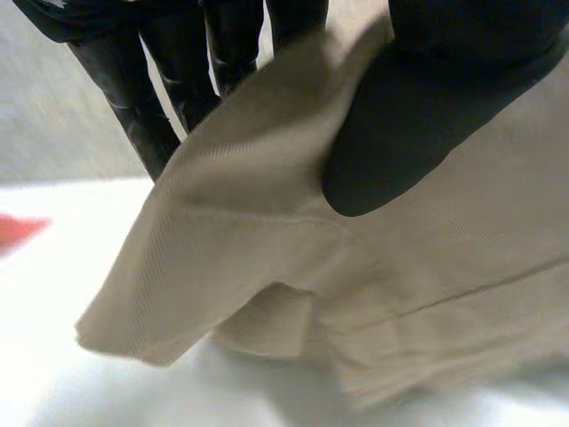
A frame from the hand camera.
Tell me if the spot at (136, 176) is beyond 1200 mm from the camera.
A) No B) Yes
A

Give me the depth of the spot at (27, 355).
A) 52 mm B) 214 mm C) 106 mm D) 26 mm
B

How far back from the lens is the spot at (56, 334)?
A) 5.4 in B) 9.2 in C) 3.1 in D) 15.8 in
B

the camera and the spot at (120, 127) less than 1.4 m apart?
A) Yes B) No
A

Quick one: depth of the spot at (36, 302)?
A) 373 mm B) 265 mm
B

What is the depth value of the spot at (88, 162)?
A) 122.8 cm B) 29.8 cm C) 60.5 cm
C

